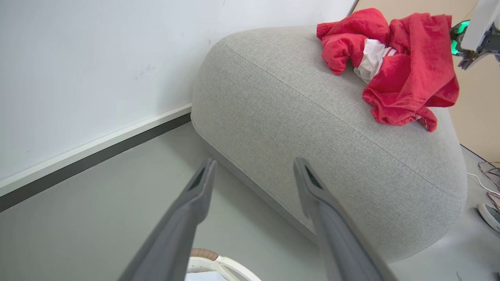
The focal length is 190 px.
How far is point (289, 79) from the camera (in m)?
0.328
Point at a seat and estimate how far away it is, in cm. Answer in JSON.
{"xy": [312, 128], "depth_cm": 30.8}
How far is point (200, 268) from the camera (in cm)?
29.4
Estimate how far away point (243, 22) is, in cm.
56.7
